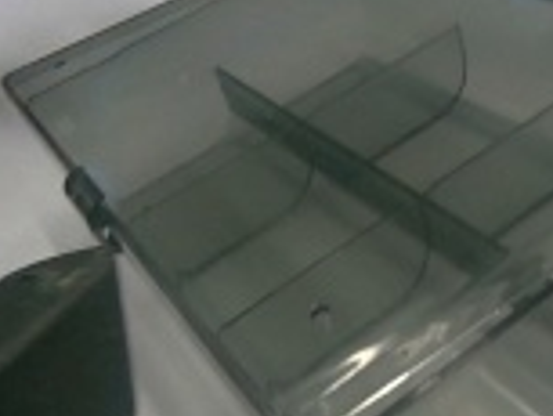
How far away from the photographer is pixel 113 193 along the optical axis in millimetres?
279

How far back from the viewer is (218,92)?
0.28 m

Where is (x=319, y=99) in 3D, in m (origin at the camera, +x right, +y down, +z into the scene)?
(0.016, -0.038, 0.287)

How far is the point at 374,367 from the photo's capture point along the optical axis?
115mm

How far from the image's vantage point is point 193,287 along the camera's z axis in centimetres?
22.8

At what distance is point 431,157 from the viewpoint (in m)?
0.24

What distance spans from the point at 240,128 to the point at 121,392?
0.20 m

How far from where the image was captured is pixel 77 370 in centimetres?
8.4

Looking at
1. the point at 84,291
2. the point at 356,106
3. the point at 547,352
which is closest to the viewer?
the point at 84,291

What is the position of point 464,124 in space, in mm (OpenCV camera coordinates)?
(59, -26, 245)

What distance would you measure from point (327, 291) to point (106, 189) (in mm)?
102

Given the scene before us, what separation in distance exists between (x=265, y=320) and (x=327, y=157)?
0.05m

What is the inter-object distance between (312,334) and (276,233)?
0.05 metres

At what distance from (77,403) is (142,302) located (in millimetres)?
151

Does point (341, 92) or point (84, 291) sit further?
point (341, 92)

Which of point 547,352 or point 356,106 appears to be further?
point 356,106

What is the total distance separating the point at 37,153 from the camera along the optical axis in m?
0.34

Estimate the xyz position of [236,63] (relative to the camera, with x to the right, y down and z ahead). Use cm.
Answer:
(-1.2, -4.9, 27.9)

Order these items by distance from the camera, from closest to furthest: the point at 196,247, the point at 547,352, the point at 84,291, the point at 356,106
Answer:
the point at 84,291 → the point at 547,352 → the point at 196,247 → the point at 356,106

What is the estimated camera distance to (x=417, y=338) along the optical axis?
0.385 ft

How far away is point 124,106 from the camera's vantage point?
0.878 ft

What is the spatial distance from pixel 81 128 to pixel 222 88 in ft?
0.16

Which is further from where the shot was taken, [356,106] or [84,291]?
[356,106]
